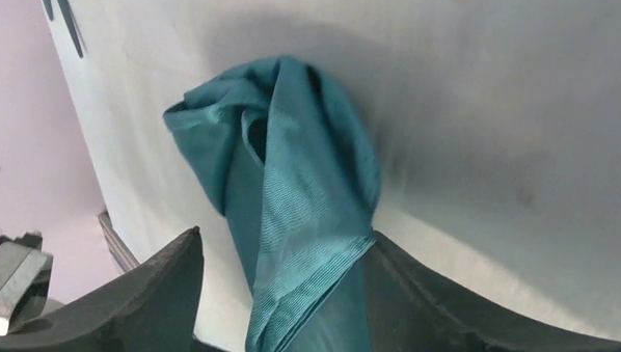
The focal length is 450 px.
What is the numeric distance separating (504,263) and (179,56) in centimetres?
20.0

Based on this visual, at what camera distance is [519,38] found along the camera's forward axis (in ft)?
0.346

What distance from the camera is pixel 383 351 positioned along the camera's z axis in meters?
0.115

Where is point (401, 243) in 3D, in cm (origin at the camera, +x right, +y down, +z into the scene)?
(3.2, 2.4, 16.2)

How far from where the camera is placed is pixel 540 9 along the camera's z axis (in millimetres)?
100

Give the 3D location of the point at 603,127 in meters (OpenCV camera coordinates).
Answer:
(0.063, -0.010, 0.099)

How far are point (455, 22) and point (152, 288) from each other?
0.097 meters

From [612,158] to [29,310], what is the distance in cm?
24.1

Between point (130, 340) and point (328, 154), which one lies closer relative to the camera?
point (130, 340)

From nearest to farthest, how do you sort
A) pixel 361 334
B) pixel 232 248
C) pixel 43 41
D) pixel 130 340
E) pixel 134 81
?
pixel 130 340, pixel 361 334, pixel 232 248, pixel 134 81, pixel 43 41

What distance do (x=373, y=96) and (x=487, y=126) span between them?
0.132 feet

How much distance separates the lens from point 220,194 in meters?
0.214

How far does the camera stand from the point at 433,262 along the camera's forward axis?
0.502 ft

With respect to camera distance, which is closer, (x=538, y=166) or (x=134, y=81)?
(x=538, y=166)

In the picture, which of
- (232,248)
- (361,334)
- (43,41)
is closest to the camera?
(361,334)

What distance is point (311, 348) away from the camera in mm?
215

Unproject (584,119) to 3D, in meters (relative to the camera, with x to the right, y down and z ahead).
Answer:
(0.060, -0.012, 0.101)

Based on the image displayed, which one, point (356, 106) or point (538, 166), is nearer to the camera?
point (538, 166)

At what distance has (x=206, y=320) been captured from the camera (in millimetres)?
413

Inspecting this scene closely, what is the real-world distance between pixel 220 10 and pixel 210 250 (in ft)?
0.622

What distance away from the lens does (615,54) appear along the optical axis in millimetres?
92

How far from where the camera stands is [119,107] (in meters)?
0.383

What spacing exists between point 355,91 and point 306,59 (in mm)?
26
